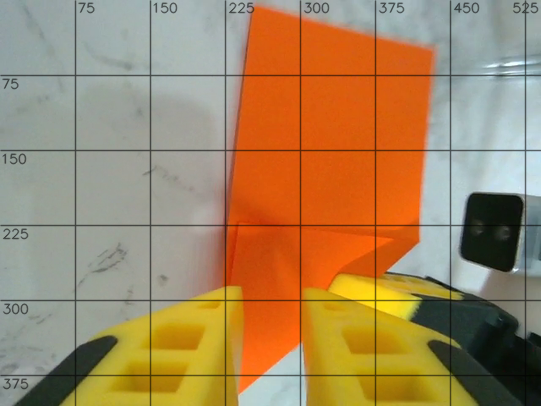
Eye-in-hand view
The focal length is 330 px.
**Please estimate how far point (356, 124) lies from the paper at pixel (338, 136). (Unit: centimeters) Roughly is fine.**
1 centimeter

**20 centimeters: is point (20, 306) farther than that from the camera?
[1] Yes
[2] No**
[2]

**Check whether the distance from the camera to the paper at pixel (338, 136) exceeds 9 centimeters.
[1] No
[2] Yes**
[2]

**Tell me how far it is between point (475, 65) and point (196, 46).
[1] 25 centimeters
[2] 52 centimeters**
[2]

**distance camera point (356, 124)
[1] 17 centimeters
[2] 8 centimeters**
[1]

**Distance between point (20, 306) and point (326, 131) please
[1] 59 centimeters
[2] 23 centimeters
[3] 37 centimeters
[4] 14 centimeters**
[4]

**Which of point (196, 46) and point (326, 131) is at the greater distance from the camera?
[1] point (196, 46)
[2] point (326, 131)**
[2]

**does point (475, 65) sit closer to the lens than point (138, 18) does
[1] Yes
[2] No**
[2]

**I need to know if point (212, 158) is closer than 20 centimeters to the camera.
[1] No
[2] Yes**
[2]

